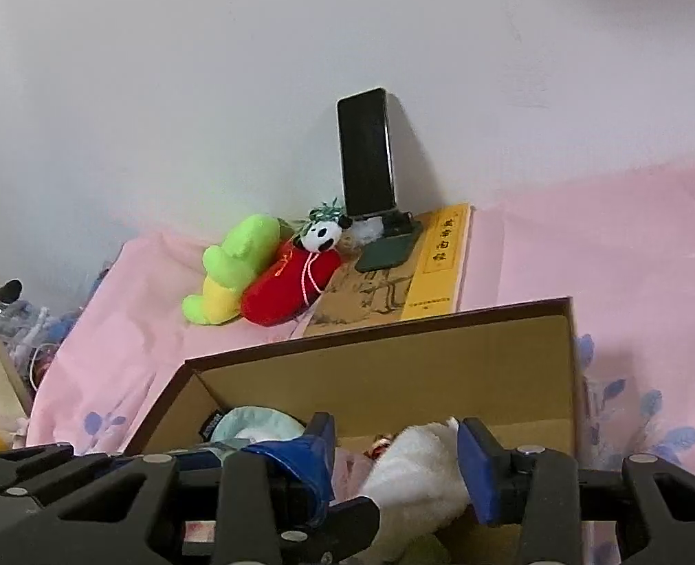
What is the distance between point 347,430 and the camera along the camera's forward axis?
0.409 meters

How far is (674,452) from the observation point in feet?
0.878

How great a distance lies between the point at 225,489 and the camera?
0.283ft

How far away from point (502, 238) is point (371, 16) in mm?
316

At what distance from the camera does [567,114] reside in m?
0.563

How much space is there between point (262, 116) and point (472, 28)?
0.310 meters

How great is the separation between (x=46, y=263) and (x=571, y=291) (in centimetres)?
107.6

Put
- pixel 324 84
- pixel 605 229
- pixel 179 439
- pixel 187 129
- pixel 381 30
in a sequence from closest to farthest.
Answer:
pixel 179 439 < pixel 605 229 < pixel 381 30 < pixel 324 84 < pixel 187 129

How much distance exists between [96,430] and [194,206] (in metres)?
0.392

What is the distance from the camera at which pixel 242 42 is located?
24.94 inches

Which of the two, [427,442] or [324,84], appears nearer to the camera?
[427,442]

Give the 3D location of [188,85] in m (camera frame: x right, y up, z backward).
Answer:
(-0.238, 0.289, -0.693)

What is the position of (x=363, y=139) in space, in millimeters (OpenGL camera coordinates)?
(18, 179, -625)

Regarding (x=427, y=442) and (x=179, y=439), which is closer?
(x=427, y=442)

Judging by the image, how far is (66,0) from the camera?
65.1cm

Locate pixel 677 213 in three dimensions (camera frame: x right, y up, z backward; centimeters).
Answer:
(35.3, 7.9, -46.9)

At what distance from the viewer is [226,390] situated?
0.423 metres

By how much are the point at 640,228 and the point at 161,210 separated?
73.1cm

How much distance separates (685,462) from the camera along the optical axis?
0.257 m

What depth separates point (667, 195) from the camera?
501 mm

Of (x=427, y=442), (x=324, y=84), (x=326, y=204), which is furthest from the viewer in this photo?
(x=326, y=204)

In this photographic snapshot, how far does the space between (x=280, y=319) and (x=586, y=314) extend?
0.377m

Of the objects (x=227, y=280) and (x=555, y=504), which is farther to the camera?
(x=227, y=280)
